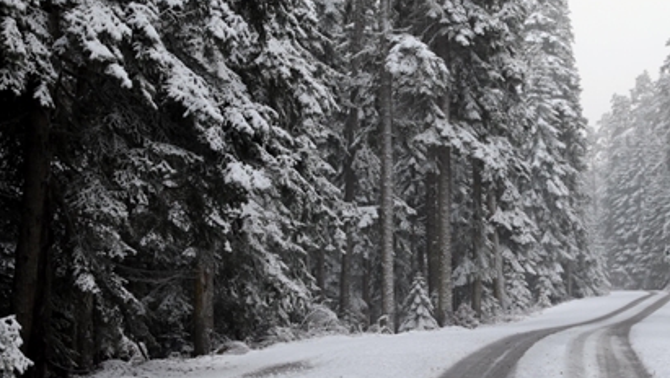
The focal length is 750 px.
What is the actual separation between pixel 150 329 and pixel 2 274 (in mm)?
7505

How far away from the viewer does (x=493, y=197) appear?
33.9 meters

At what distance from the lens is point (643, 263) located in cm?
7177

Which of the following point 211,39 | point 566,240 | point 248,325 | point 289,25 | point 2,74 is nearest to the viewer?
point 2,74

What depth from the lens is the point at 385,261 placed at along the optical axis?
991 inches

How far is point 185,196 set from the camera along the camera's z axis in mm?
13442

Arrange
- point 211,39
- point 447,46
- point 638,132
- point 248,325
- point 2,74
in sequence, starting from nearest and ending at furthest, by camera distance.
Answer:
point 2,74
point 211,39
point 248,325
point 447,46
point 638,132

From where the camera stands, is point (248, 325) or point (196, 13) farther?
point (248, 325)

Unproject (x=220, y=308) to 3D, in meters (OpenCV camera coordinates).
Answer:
(-3.11, 3.37, 22.24)

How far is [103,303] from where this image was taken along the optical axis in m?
14.6

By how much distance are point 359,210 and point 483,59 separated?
7207 mm

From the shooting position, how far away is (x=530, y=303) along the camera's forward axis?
42.2 meters

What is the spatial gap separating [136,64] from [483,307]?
79.0 feet

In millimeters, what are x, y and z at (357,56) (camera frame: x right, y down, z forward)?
(877, -4826, 27339)

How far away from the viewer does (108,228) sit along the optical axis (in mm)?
12942

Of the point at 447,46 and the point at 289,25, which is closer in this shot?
the point at 289,25

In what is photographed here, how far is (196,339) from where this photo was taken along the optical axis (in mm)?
18112

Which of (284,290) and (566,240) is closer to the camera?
(284,290)

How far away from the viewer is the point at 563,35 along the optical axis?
46123 millimetres

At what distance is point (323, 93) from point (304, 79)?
4.16 ft

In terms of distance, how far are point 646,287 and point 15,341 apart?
72609 mm

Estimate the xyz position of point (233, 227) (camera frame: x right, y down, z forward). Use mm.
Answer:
(-1928, 745, 15471)

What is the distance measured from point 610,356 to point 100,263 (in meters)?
10.7
